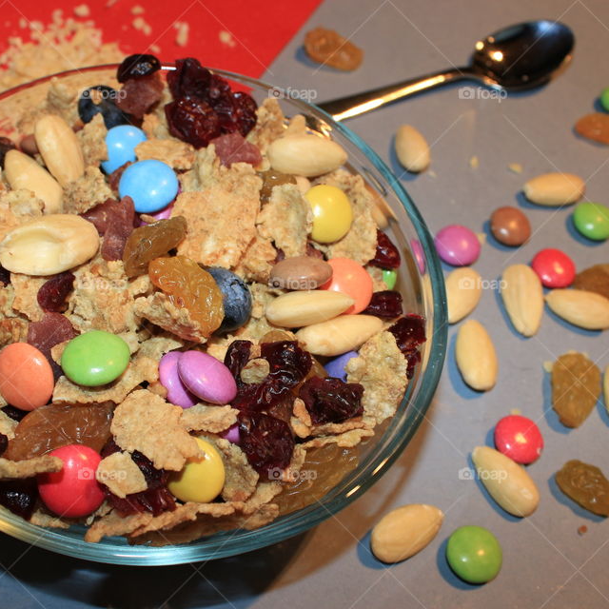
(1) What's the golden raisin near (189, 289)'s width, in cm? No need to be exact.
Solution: It measures about 1 centimetre.
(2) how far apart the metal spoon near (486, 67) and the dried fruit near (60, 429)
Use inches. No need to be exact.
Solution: It's about 7 inches.
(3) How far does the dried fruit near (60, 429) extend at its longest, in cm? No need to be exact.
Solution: I make the dried fruit near (60, 429) about 2 centimetres.
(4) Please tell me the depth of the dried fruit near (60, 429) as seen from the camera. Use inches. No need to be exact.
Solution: The depth is 10 inches.
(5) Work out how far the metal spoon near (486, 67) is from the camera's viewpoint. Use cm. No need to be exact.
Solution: Maybe 36 centimetres.
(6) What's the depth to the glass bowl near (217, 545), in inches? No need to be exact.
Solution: Looks like 10 inches.
